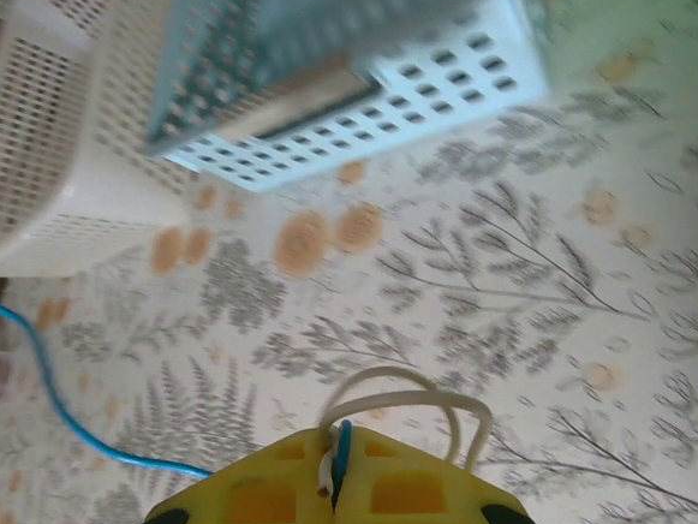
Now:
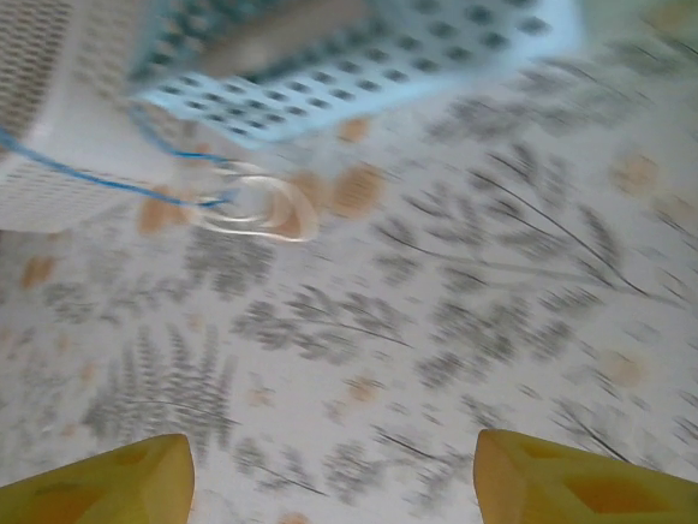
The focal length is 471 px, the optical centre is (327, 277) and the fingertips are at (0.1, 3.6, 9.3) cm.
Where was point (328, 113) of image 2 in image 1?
[328, 159]
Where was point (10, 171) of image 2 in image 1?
[38, 226]
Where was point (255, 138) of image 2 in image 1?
[260, 183]
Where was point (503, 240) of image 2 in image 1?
[494, 269]
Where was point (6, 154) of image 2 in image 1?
[34, 211]
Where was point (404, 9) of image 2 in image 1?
[393, 75]
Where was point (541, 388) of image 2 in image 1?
[535, 398]
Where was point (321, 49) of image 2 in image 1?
[322, 109]
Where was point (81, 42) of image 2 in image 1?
[98, 107]
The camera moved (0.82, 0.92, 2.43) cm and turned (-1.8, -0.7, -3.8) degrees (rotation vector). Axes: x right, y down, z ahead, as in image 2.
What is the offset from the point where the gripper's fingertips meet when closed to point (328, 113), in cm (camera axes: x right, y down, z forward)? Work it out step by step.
In image 1: (328, 159)
Lens distortion: small
Without the rotation = (328, 159) rotated by (1.8, 0.7, 3.8) degrees = (342, 144)
Parallax in y = 144 - 113 = 31 px
Pixels from centre = 144 - 277 = -133 px
Depth = (focal length * move down - pixels from centre * move ahead) / parallax = (471 * 0.92 - (-133) * 2.43) / 31 = (433.32 - (-323.19)) / 31 = 756.51 / 31 = 24.4 cm
Right of the camera = (x - centre x) * depth / focal length = (328 - 327) * 24.4 / 471 = 0.1 cm
Down from the camera = (y - centre y) * depth / focal length = (113 - 277) * 24.4 / 471 = -8.5 cm
From the fingertips = (right, down, depth) - fingertips = (0.1, -8.5, 24.4) - (0.1, 3.6, 9.3) = (0.0, -12.1, 15.1) cm
If I closed now, would that point be between the fingertips? no
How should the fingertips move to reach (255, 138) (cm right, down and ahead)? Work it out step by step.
In image 1: (260, 183)
Lens distortion: small
Without the rotation = (260, 183) rotated by (1.8, 0.7, 3.8) degrees = (272, 164)
Parallax in y = 164 - 138 = 26 px
Pixels from centre = 164 - 277 = -113 px
Depth = (focal length * move down - pixels from centre * move ahead) / parallax = (471 * 0.92 - (-113) * 2.43) / 26 = (433.32 - (-274.59)) / 26 = 707.91 / 26 = 27.2 cm
Right of the camera = (x - centre x) * depth / focal length = (255 - 327) * 27.2 / 471 = -4.2 cm
Down from the camera = (y - centre y) * depth / focal length = (138 - 277) * 27.2 / 471 = -8.0 cm
From the fingertips = (right, down, depth) - fingertips = (-4.2, -8.0, 27.2) - (0.1, 3.6, 9.3) = (-4.3, -11.6, 17.9) cm
If I closed now, would that point be between the fingertips? no
